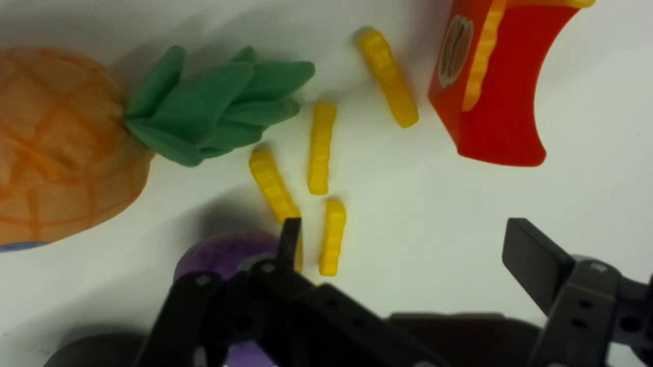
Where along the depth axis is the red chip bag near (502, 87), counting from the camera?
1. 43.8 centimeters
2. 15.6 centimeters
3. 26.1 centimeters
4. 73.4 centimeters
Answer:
2.
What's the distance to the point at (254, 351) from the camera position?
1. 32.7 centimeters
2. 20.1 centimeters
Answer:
2.
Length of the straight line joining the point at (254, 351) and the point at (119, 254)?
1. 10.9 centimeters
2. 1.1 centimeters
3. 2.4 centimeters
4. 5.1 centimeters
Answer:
1.
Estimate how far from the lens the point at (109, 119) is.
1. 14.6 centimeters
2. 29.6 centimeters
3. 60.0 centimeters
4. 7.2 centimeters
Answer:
1.
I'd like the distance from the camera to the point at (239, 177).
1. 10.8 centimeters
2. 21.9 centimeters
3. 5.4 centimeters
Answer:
2.
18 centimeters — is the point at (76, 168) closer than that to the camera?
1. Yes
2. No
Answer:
1.
